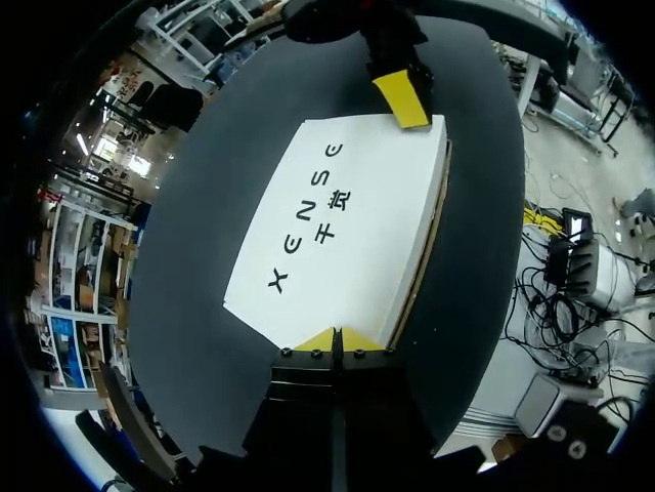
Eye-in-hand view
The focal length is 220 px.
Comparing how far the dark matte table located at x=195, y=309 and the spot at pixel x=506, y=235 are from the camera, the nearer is the spot at pixel x=506, y=235.
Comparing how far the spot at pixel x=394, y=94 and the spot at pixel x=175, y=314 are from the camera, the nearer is the spot at pixel x=394, y=94.
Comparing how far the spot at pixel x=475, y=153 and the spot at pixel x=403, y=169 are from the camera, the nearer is the spot at pixel x=403, y=169.
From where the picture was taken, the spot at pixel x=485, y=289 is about 14.6 cm away.
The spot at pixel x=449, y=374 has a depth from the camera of 14.1 cm.
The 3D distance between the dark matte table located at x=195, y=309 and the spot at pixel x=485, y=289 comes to 35.1 cm.
